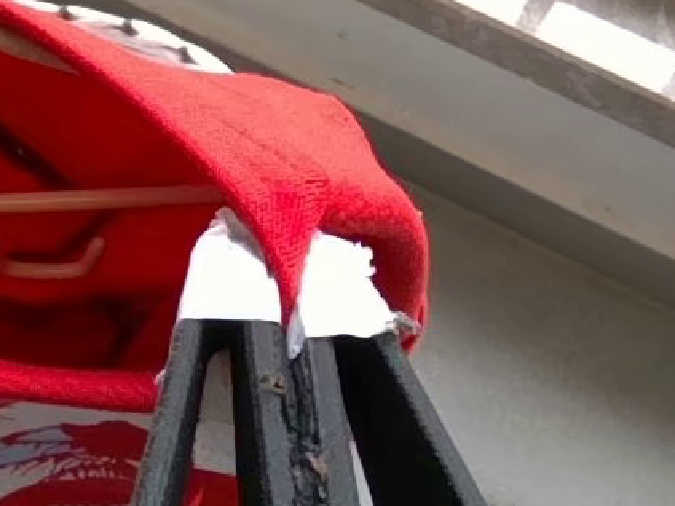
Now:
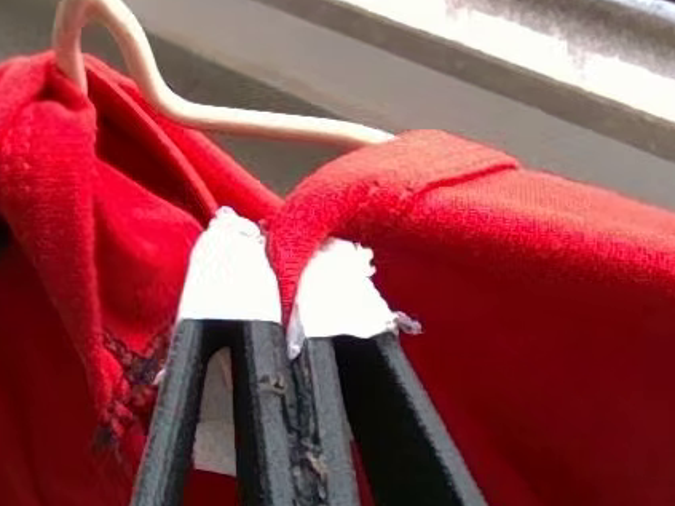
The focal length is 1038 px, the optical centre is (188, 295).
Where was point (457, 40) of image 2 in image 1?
out of view
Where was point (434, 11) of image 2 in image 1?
out of view
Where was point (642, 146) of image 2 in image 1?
out of view
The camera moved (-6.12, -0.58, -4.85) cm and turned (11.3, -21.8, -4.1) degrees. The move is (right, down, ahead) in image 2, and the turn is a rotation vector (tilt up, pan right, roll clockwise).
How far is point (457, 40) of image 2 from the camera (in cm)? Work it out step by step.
Same point in image 1: out of view, so can't triangulate
Depth by eye ≈ 86.7 cm
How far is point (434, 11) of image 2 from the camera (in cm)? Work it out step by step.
Same point in image 1: out of view, so can't triangulate
Depth by eye ≈ 89.1 cm
